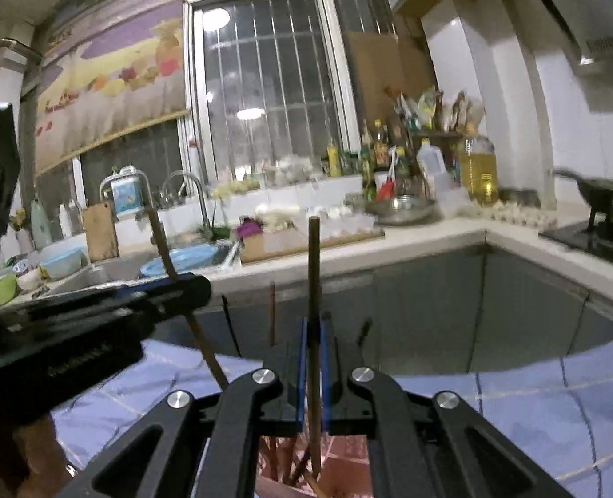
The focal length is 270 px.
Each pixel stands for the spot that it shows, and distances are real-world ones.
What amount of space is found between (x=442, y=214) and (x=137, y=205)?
123.3 centimetres

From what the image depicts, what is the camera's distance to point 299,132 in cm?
127.4

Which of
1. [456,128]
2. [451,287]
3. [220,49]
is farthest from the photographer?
[220,49]

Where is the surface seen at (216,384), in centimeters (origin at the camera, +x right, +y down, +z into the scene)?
(-15.1, 22.2, 39.5)

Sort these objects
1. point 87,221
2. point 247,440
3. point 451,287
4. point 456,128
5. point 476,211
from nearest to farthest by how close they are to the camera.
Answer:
point 247,440 < point 451,287 < point 476,211 < point 456,128 < point 87,221

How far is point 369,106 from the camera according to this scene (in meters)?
1.121

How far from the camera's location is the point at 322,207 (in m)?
1.081

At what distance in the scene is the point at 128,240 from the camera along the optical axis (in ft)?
3.438

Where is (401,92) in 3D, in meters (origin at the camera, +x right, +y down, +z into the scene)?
(0.370, -0.623, 0.905)

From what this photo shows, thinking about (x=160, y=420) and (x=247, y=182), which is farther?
(x=247, y=182)

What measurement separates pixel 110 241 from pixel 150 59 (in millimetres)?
890

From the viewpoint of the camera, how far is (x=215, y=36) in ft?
3.482

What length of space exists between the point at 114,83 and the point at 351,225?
1320mm

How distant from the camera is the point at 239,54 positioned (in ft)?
3.678

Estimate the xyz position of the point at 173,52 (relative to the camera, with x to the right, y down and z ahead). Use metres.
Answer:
(-0.638, -0.936, 0.935)

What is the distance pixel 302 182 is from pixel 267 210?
210mm

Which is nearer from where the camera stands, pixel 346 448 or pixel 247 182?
pixel 346 448

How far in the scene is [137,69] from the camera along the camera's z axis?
918mm

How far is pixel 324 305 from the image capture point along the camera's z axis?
0.659 meters

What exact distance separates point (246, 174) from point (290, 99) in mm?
452

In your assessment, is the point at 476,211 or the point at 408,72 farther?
the point at 408,72

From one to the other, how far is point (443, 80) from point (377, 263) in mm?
1029

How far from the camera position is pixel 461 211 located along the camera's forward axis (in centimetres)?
80.6
